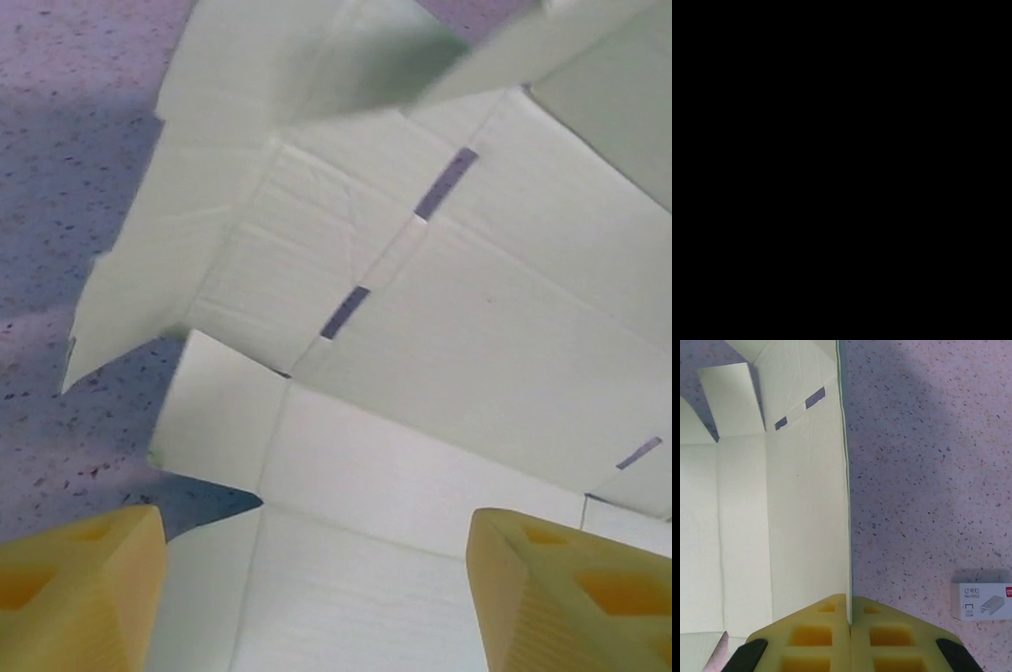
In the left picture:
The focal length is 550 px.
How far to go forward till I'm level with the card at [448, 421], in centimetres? approximately 9.5 cm
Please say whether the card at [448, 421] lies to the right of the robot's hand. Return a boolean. true
